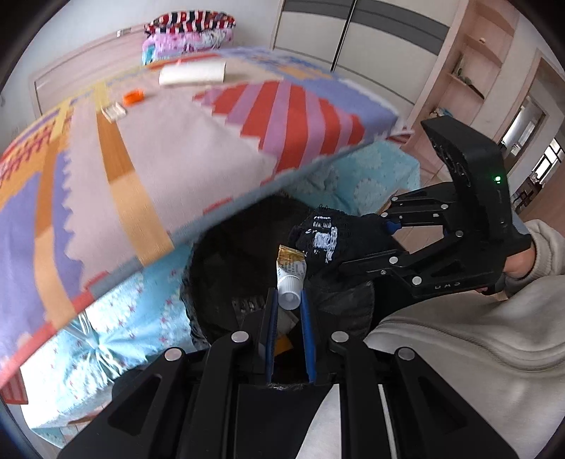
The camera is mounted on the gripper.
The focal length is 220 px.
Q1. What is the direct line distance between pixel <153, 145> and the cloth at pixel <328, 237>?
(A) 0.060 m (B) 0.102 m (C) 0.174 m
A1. C

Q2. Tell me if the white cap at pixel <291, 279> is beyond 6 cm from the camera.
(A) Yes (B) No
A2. A

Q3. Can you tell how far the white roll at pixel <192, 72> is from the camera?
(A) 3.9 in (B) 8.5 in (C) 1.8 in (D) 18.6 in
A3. B

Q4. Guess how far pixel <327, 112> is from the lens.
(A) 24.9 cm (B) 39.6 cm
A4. A

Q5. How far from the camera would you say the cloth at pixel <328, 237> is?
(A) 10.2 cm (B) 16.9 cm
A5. B

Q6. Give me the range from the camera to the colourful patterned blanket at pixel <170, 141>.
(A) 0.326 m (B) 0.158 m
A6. B

